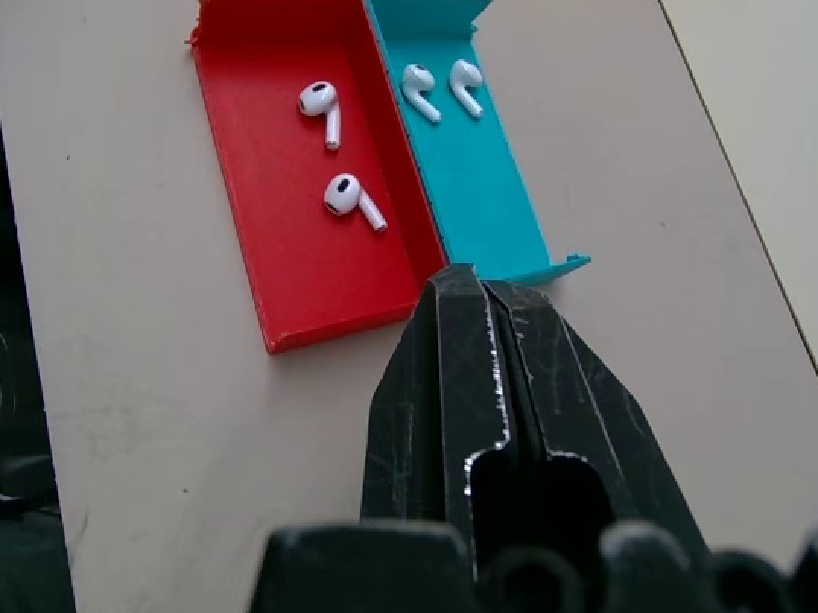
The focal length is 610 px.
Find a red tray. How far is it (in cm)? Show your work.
Pixel: (329, 279)
Edges: (224, 176), (404, 130)
Size in the image = sqrt((404 - 224)**2 + (176 - 130)**2) = 186 px
True size ~ 7.9 cm
Depth = focal length * true size / size in the image = 610 * 7.9 / 186 = 25.9 cm
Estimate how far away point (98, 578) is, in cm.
19.4
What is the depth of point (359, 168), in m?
0.28
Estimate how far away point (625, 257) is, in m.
0.33
